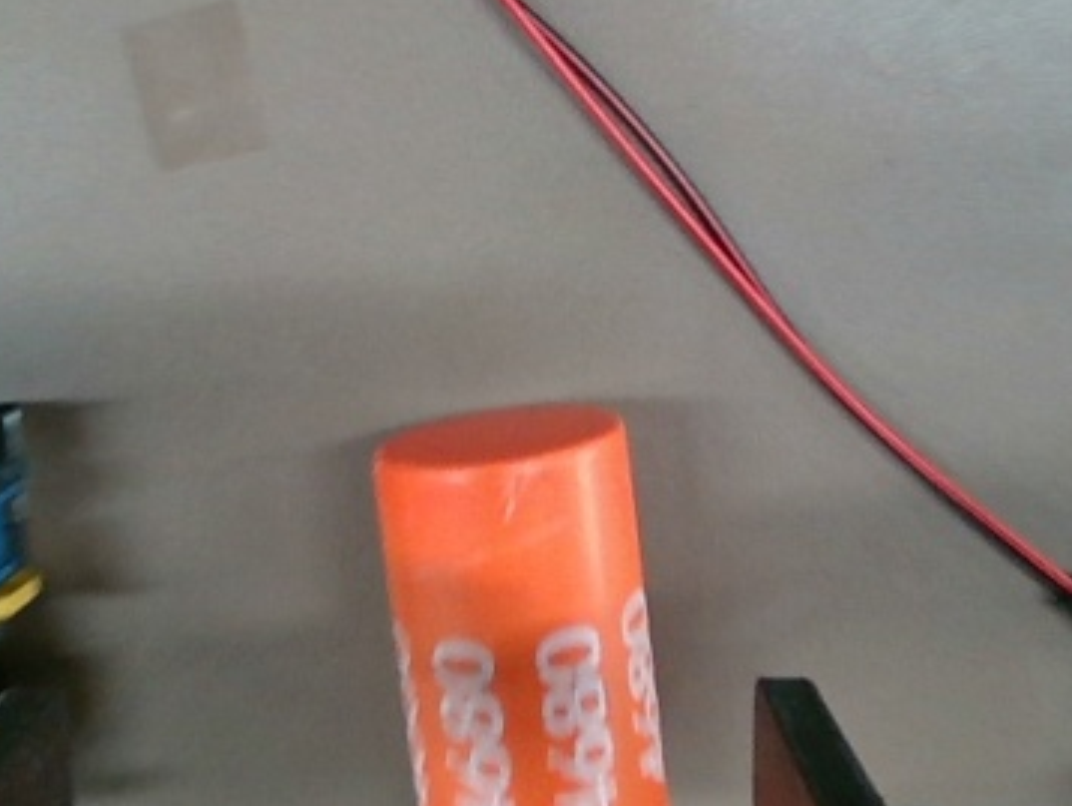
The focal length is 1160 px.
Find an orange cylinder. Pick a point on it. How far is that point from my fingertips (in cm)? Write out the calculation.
Where the fingertips would meet: pixel (418, 709), depth ≈ 16.4 cm
Orange cylinder: pixel (525, 705), depth ≈ 18.9 cm
Forward = object depth - fingertip depth = 18.9 - 16.4 = 2.5 cm
Right of the fingertips ≈ 1.6 cm
Down from the fingertips ≈ 0.9 cm
Total distance = sqrt(forward^2 + right^2 + down^2) = sqrt(2.5^2 + 1.6^2 + 0.9^2) = 3.1 cm
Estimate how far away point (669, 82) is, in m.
0.225
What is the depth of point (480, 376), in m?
0.231
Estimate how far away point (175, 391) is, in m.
0.233
